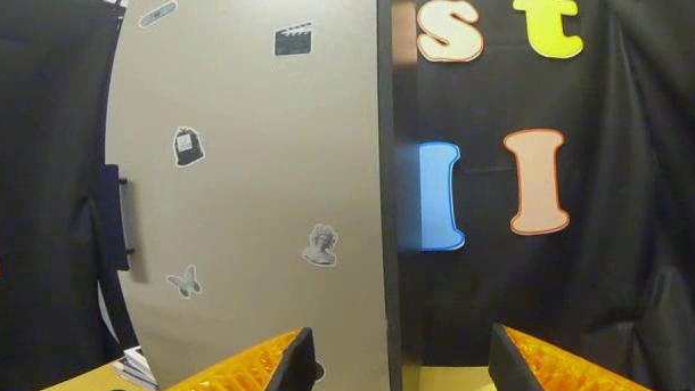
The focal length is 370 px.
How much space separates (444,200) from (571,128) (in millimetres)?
434

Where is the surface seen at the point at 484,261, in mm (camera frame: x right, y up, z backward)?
(361, -204, -907)

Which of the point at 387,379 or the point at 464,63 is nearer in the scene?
the point at 387,379

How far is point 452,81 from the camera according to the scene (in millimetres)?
894

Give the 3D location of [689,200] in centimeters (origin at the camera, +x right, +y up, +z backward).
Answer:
(75.1, -2.3, -54.2)

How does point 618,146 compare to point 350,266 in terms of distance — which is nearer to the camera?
point 350,266

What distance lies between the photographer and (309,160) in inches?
14.51

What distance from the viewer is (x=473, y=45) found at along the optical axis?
88.7 cm

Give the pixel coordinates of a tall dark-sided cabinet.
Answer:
[395,196]

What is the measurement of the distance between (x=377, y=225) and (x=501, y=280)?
70.1 cm

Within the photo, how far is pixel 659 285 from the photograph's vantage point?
66.5cm

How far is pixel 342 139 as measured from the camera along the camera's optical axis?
14.49 inches

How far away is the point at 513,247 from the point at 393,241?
2.200 ft

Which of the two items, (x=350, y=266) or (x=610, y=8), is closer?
(x=350, y=266)

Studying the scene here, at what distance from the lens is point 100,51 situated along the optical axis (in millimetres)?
993

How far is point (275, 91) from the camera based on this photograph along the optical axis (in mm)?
368

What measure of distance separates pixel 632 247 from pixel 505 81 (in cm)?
63.5

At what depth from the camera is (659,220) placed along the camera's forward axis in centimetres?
68.9
